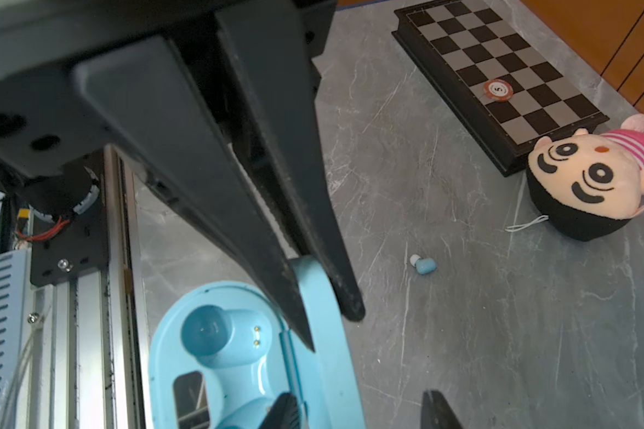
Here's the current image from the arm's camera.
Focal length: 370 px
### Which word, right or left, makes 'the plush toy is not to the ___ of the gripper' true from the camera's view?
Left

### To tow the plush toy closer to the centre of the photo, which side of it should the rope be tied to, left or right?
Left

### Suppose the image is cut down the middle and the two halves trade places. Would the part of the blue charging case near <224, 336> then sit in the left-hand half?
No

